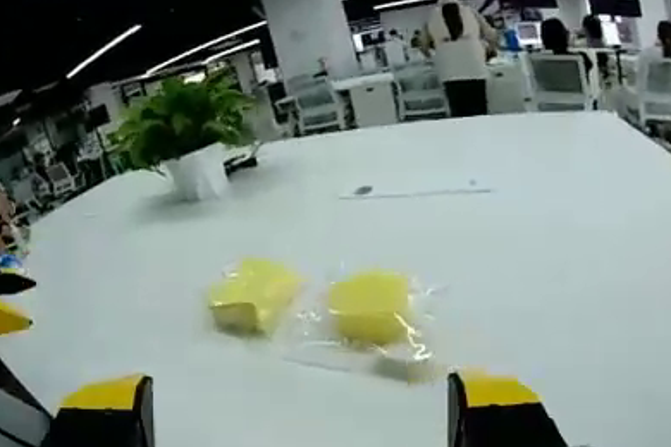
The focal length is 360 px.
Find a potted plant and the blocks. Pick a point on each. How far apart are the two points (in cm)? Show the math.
Potted plant: pixel (186, 133), depth ≈ 83.7 cm
Blocks: pixel (253, 294), depth ≈ 38.9 cm
Gap in the image plane ≈ 37.0 cm
Depth gap = 83.7 − 38.9 = 44.8 cm
Total distance = √(gap in the image plane² + depth gap²) = √(37.0² + 44.8²) = 58.1 cm
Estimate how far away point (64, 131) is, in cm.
511.5
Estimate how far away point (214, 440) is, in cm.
25.9
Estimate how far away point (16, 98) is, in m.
4.42
